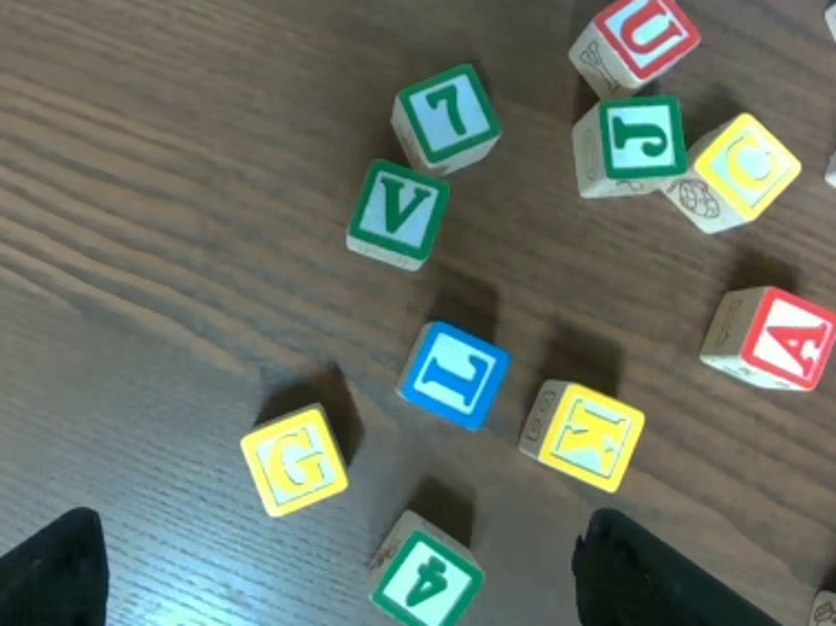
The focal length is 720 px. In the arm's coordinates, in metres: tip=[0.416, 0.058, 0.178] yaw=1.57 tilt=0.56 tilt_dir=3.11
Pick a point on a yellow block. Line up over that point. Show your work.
Yellow block: pixel (290, 448)
Spot straight below the gripper: (323, 443)
Offset right in the picture ≈ -0.012 m
Offset up in the picture ≈ -0.002 m
Picture right, in the arm's axes = (cos(yaw), sin(yaw)) = (cos(1.57), sin(1.57)) = (0.001, 1.000)
Picture up, in the arm's axes = (-sin(yaw), cos(yaw)) = (-1.000, 0.001)
Move = offset right × picture right + offset up × picture up = -0.012 × (0.001, 1.000) + (-0.002) × (-1.000, 0.001) = (0.002, -0.012) m
Target = tip + move = (0.416, 0.058) + (0.002, -0.012) = (0.418, 0.046) m
Length of the move = √(0.002² + (-0.012)²) = 0.012 m
Lined up before moving (within 0.02 m)? 0.012 < 0.02, so yes
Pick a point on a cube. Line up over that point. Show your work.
Cube: pixel (636, 40)
Spot straight below the gripper: (323, 443)
Offset right in the picture ≈ 0.113 m
Offset up in the picture ≈ 0.146 m
Picture right, in the arm's axes = (cos(yaw), sin(yaw)) = (cos(1.57), sin(1.57)) = (0.001, 1.000)
Picture up, in the arm's axes = (-sin(yaw), cos(yaw)) = (-1.000, 0.001)
Move = offset right × picture right + offset up × picture up = 0.113 × (0.001, 1.000) + 0.146 × (-1.000, 0.001) = (-0.146, 0.113) m
Target = tip + move = (0.416, 0.058) + (-0.146, 0.113) = (0.270, 0.171) m
Length of the move = √((-0.146)² + 0.113²) = 0.185 m
Lined up before moving (within 0.02 m)? 0.185 ≥ 0.02, so no
